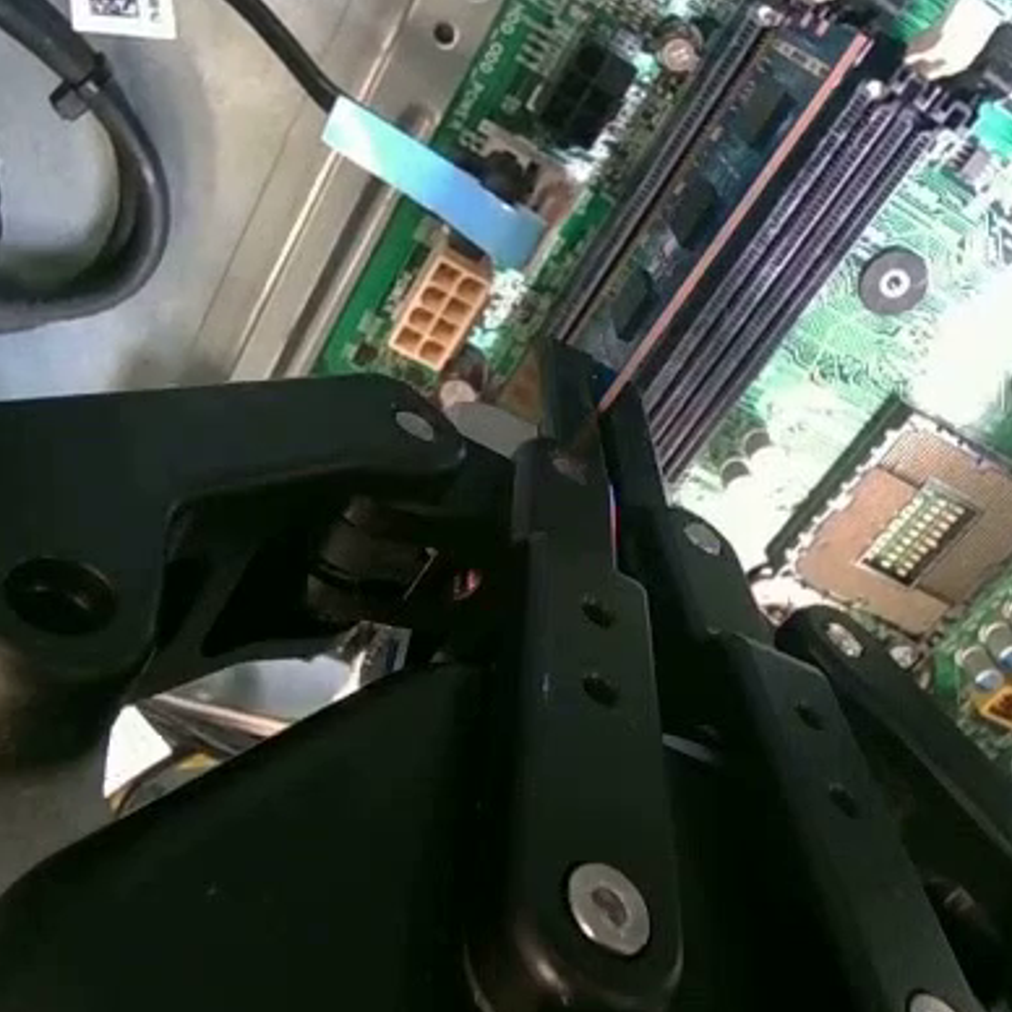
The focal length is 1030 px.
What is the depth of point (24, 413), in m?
0.083
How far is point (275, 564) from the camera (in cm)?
10.5
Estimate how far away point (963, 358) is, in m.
0.185
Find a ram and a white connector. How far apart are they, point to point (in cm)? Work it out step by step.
Ram: pixel (731, 199), depth ≈ 16.4 cm
White connector: pixel (447, 303), depth ≈ 16.5 cm
Offset across the image ≈ 4.8 cm
Depth offset = 16.5 - 16.4 = 0.1 cm
Distance = √(offset across the image² + depth offset²) = √(4.8² + 0.1²) = 4.8 cm
